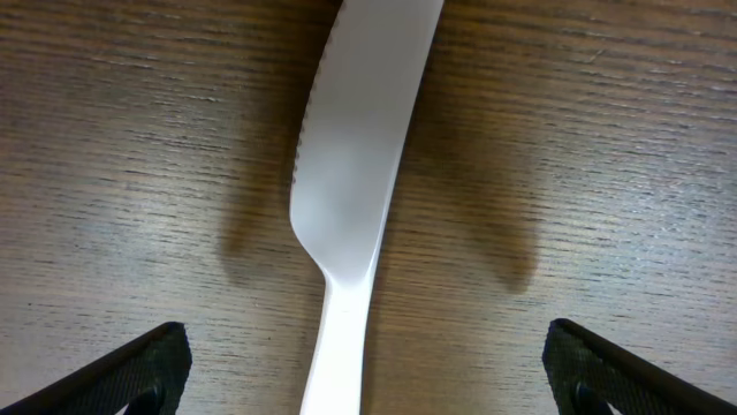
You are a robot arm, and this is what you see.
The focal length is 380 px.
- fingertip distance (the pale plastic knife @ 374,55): 3 in
